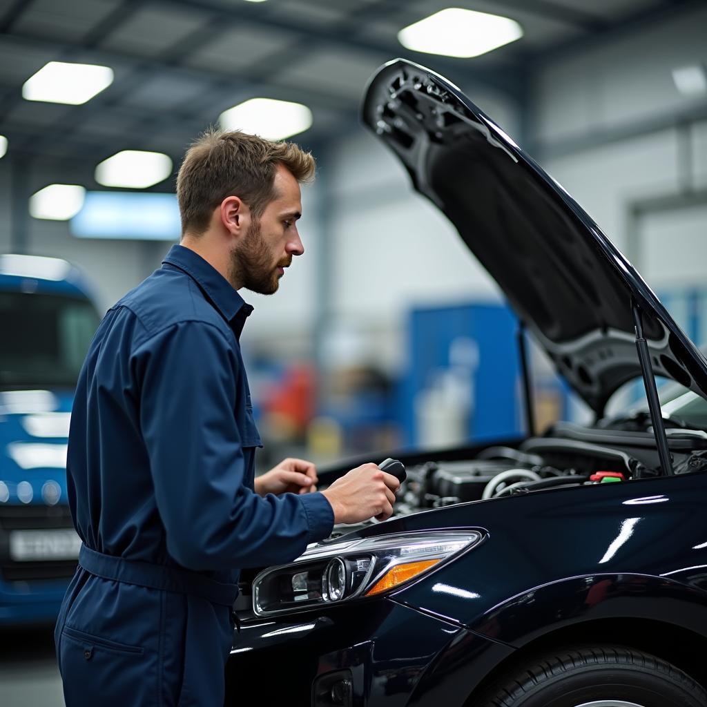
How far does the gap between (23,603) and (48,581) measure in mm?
129

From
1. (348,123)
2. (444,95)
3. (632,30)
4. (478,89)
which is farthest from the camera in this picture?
(348,123)

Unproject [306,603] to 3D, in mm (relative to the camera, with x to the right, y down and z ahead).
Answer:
(-101, 533, 1768)

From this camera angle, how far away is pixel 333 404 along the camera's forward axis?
42.8 feet

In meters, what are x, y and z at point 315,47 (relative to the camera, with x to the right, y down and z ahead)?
(-0.43, -3.52, 9.53)

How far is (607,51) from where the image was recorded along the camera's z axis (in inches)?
360

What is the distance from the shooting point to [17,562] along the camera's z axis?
3.56 meters

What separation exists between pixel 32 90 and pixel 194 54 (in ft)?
8.55

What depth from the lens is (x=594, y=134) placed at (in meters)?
9.37

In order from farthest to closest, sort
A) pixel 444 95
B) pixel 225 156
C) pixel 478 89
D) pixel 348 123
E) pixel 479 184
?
pixel 348 123 → pixel 478 89 → pixel 479 184 → pixel 444 95 → pixel 225 156

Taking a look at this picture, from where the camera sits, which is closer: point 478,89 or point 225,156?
point 225,156

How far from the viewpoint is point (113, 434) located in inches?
58.4

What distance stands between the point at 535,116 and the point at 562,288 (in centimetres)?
811

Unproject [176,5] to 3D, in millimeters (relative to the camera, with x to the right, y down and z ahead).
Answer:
(-1681, -3300, 7875)

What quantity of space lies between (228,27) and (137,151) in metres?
5.96

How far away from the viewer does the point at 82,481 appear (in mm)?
1608

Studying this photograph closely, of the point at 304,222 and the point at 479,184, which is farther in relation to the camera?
the point at 304,222

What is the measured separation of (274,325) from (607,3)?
9521 millimetres

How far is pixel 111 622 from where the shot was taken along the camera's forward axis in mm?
1476

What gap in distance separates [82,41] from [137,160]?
5.67 meters

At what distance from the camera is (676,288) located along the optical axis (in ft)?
27.5

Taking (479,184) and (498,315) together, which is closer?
(479,184)

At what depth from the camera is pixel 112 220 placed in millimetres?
10961
